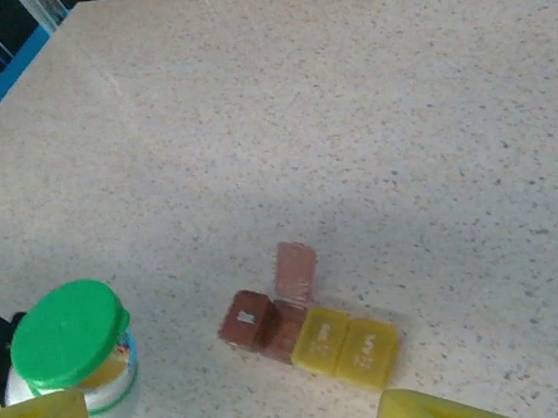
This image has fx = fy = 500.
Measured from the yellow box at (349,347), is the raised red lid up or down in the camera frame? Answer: Up.
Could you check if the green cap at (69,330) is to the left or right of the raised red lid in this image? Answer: Left.
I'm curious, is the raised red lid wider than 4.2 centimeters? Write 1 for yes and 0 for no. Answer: 0
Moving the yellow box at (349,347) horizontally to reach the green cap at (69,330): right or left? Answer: Left.
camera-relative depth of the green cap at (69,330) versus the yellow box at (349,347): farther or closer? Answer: Closer.
